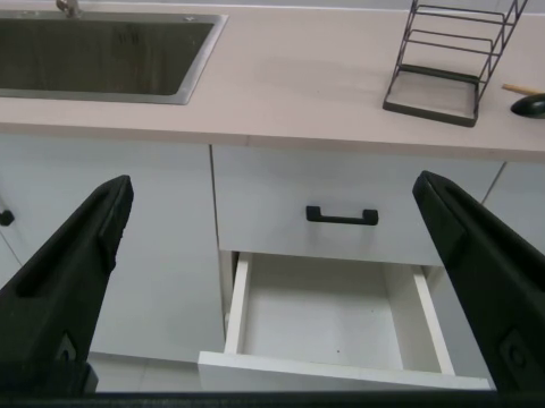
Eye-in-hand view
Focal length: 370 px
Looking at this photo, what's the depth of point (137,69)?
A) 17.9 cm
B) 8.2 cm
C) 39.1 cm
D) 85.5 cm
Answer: D
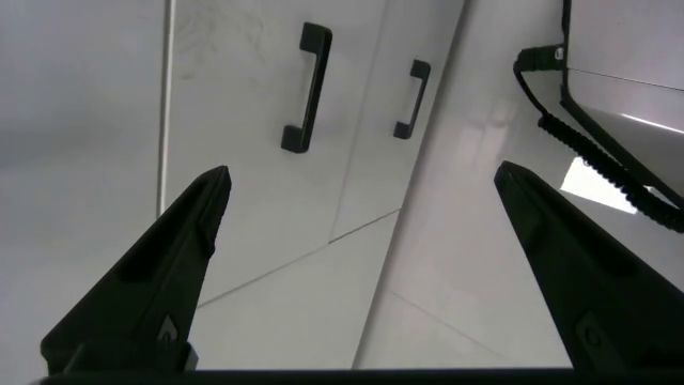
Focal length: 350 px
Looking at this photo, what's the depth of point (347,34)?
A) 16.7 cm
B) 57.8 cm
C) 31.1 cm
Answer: C
